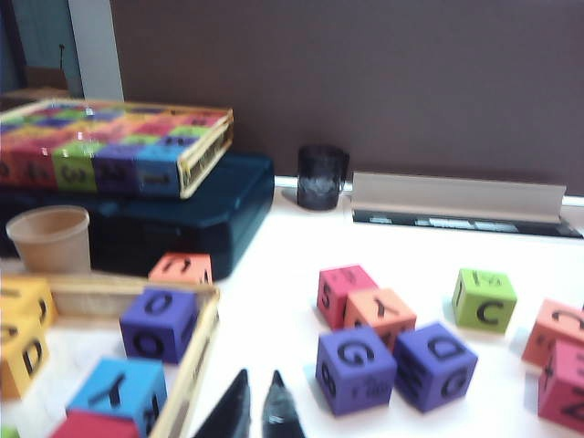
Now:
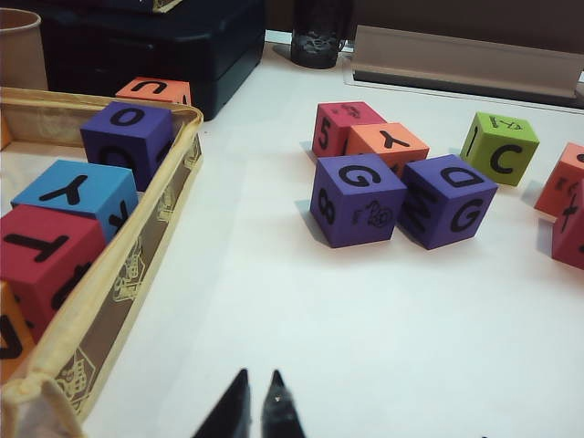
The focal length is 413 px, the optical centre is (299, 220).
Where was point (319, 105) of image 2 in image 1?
[321, 272]
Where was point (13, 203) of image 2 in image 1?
[67, 410]
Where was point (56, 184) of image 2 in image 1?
[100, 386]
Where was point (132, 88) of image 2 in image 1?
[163, 270]
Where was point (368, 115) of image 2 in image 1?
[363, 280]
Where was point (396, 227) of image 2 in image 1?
[394, 390]
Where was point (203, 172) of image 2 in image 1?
[221, 338]
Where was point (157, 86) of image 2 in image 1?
[183, 265]
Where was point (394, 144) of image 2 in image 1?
[386, 313]
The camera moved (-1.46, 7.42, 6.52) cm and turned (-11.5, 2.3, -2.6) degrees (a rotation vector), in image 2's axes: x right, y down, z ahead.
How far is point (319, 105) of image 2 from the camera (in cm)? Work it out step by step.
Same point in image 1: (321, 272)
Lens distortion: small
Corrected for the turn = (321, 272) rotated by (11.5, -2.3, 2.6) degrees = (304, 189)
Disparity in y = 189 − 105 = 84 px
Pixels from centre = 189 − 220 = -31 px
Depth = (focal length × move down − pixels from centre × move ahead) / disparity = (413 × 7.42 − (-31) × 6.52) / 84 = (3064.46 − (-202.12)) / 84 = 3266.58 / 84 = 38.9 cm
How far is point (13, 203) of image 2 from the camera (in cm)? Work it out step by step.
Same point in image 1: (67, 410)
Lens distortion: small
Corrected for the turn = (67, 410) rotated by (11.5, -2.3, 2.6) degrees = (55, 310)
Disparity in y = 310 − 203 = 107 px
Pixels from centre = 310 − 220 = 90 px
Depth = (focal length × move down − pixels from centre × move ahead) / disparity = (413 × 7.42 − 90 × 6.52) / 107 = (3064.46 − 586.8) / 107 = 2477.66 / 107 = 23.2 cm
